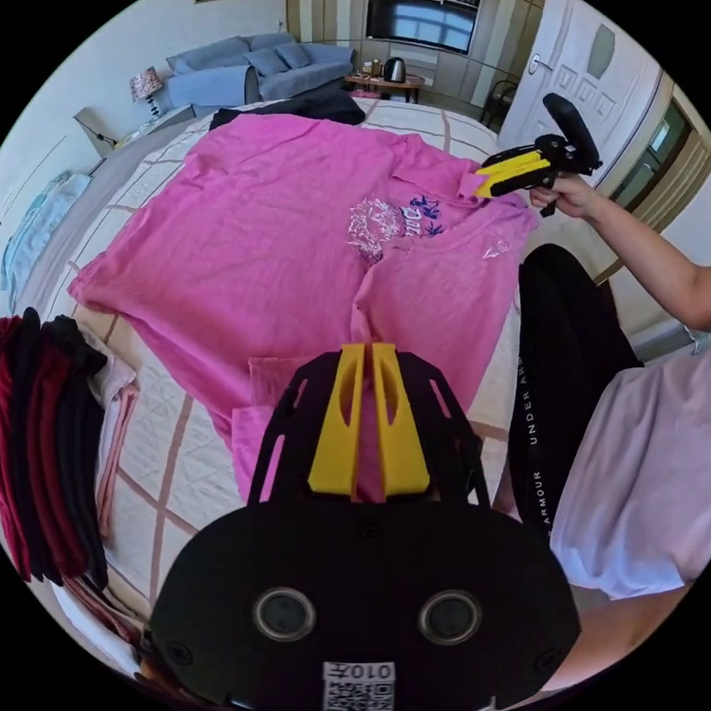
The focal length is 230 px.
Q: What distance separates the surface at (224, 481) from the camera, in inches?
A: Around 6.6 inches.
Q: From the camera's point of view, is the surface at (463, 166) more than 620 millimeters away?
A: No.
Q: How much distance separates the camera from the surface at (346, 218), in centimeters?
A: Around 24.8 centimeters.
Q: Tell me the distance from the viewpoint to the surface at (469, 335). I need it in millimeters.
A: Around 209 millimeters.
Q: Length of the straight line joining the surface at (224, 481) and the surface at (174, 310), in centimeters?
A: Around 18.7 centimeters.
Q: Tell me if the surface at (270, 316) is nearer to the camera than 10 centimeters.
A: No.
